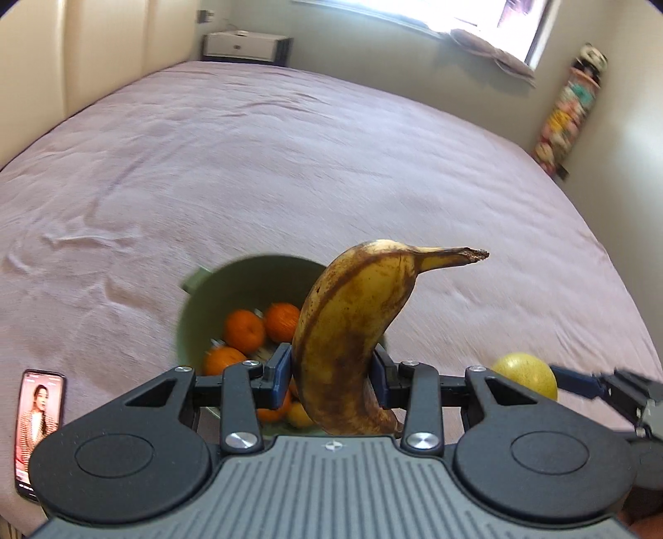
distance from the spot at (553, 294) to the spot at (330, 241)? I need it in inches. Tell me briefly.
Looks like 18.2 in.

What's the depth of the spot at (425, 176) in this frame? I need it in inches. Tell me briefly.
Looks like 27.6 in.

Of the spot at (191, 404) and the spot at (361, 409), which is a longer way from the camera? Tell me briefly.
The spot at (361, 409) is farther.

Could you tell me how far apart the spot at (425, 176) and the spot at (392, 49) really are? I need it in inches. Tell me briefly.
roughly 62.4 in

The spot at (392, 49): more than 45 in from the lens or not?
Yes.

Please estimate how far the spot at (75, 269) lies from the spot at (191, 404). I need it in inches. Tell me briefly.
That's roughly 15.5 in.

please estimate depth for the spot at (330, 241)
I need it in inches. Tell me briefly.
The spot at (330, 241) sits about 18.4 in away.

